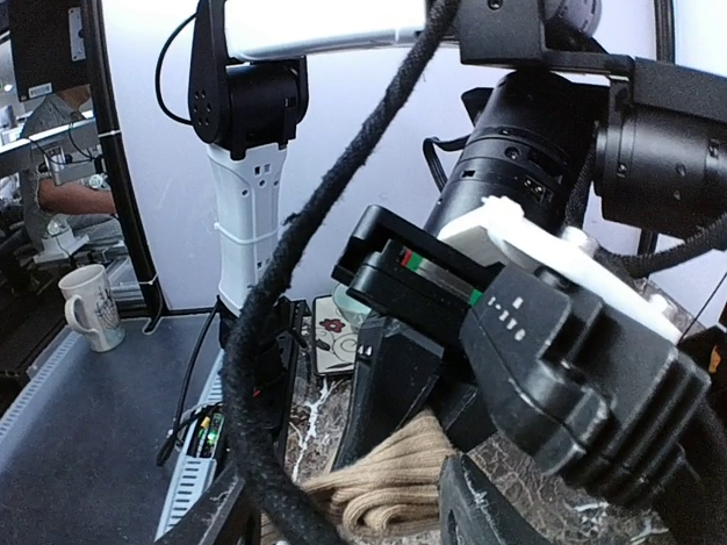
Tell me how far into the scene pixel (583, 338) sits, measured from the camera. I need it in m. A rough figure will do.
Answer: Approximately 0.05 m
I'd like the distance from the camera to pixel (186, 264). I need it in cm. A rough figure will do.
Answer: Approximately 68 cm
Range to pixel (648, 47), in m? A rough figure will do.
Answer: Approximately 0.54 m
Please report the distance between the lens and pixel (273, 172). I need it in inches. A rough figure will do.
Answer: Approximately 14 in
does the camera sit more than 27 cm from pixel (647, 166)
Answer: No
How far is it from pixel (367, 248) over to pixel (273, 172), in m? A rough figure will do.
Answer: Approximately 0.25 m
